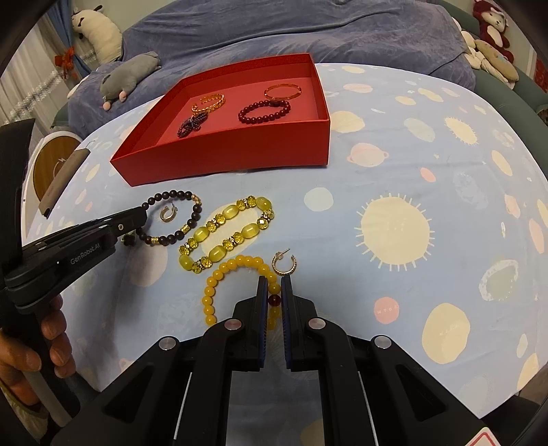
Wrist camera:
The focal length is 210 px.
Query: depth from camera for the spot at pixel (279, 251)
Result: 0.157 m
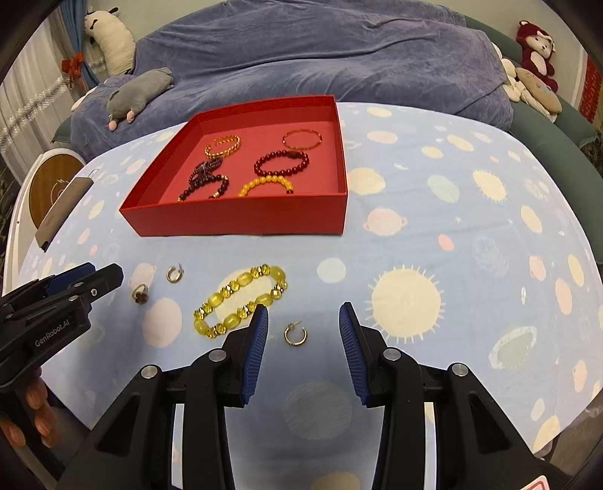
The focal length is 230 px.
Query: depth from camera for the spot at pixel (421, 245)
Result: 0.201 m
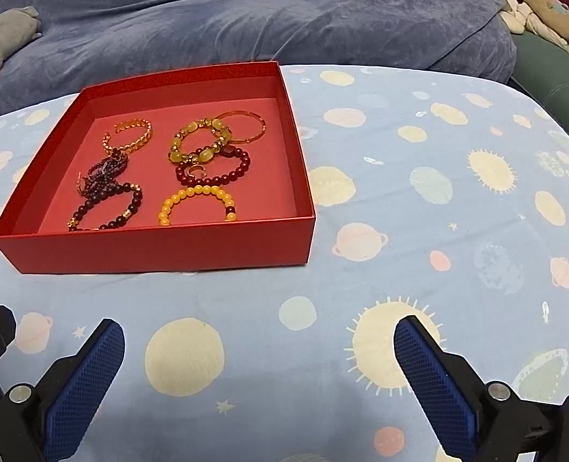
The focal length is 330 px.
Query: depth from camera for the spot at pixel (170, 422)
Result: 0.165 m
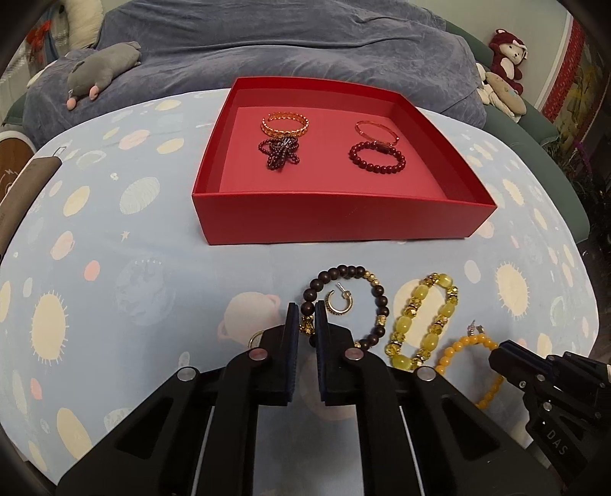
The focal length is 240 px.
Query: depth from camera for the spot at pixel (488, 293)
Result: 0.170 m
